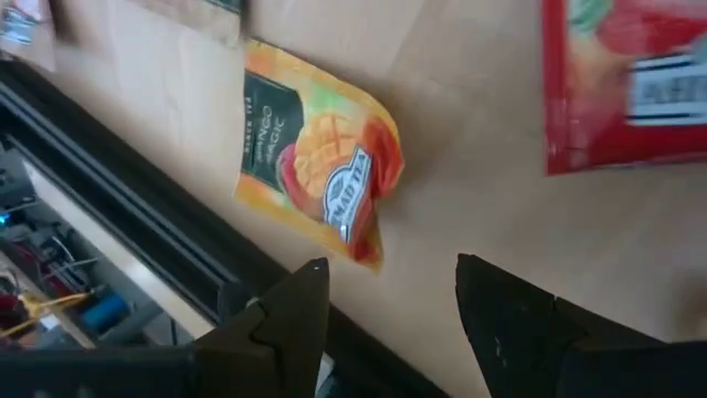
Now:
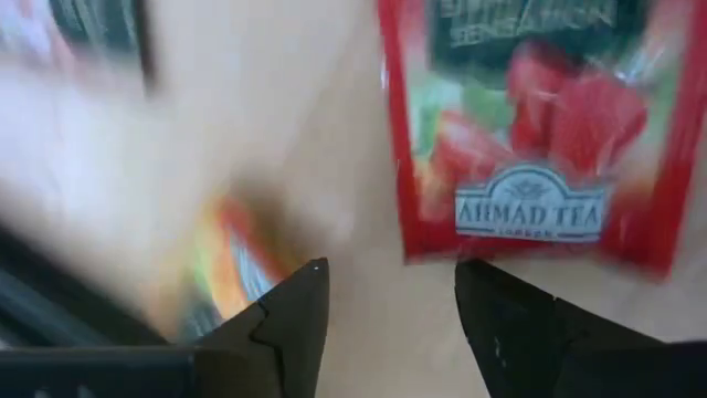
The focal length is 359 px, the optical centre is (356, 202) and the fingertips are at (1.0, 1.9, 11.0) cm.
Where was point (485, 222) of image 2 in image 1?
[686, 104]
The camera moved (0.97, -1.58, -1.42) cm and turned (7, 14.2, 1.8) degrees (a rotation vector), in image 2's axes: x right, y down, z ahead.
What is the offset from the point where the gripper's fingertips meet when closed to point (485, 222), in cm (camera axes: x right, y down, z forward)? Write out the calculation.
In image 1: (686, 104)
Lens distortion: small
With the camera's turn undone = (686, 104) rotated by (-7, -14.2, -1.8) degrees = (543, 155)
Shift in y = 155 − 222 = -67 px
Pixels from centre = 155 − 202 = -47 px
Depth = (focal length × move down − pixels from centre × move ahead) / shift = (359 × (-1.58) − (-47) × (-1.42)) / (-67) = (-567.22 − 66.74) / (-67) = -633.96 / (-67) = 9.5 cm
Right of the camera = (x − centre x) × depth / focal length = (485 − 356) × 9.5 / 359 = 3.4 cm
Down from the camera = (y − centre y) × depth / focal length = (222 − 202) × 9.5 / 359 = 0.5 cm
Offset = (right, down, depth) − fingertips = (3.4, 0.5, 9.5) − (1.0, 1.9, 11.0) = (2.4, -1.4, -1.5) cm
Between the fingers? maybe
